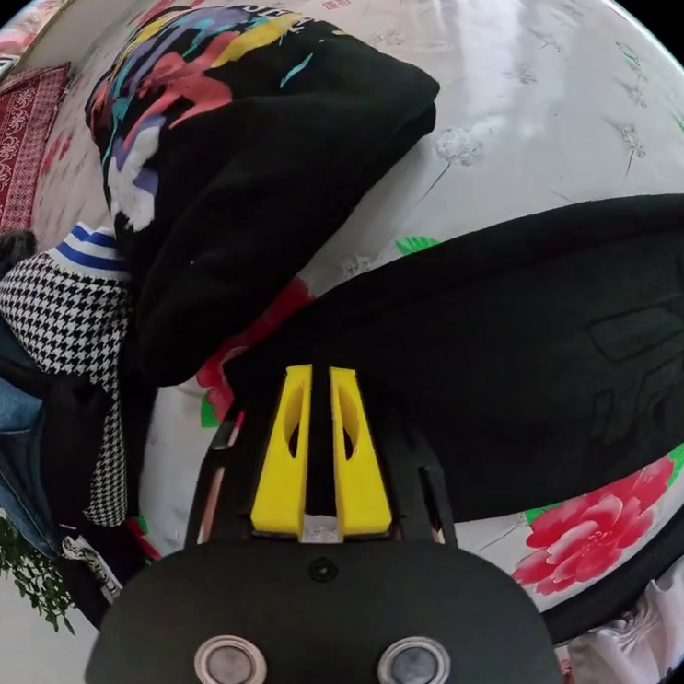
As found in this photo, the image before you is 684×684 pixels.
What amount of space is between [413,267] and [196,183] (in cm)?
14.7

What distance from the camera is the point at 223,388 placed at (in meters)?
0.218

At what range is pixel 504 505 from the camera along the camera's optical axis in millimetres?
156

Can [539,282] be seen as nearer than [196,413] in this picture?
Yes

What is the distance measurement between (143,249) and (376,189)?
0.571ft

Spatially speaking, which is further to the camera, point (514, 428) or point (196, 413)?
point (196, 413)

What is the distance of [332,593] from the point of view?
0.120 ft

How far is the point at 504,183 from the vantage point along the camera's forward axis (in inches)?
5.69

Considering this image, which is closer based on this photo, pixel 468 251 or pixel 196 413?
pixel 468 251

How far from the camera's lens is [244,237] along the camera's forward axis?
0.392 feet

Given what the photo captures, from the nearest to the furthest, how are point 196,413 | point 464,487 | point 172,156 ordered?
point 172,156 < point 464,487 < point 196,413

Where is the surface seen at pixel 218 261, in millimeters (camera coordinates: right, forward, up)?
(-62, 121, 42)

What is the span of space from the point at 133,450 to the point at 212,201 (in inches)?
12.68

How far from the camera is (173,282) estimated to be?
0.121 metres

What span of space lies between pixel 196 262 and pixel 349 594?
0.487ft

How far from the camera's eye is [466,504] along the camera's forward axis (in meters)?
0.164

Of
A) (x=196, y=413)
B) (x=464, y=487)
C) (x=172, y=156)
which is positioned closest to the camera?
(x=172, y=156)

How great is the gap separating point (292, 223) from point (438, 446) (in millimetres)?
172

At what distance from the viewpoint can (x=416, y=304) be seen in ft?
0.553

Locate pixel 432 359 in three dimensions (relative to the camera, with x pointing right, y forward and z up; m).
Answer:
(0.061, 0.168, -0.011)

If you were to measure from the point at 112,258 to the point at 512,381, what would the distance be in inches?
13.40

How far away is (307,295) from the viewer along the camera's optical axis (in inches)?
7.41

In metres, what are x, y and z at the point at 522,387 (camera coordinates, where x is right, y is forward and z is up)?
(0.125, 0.152, -0.028)
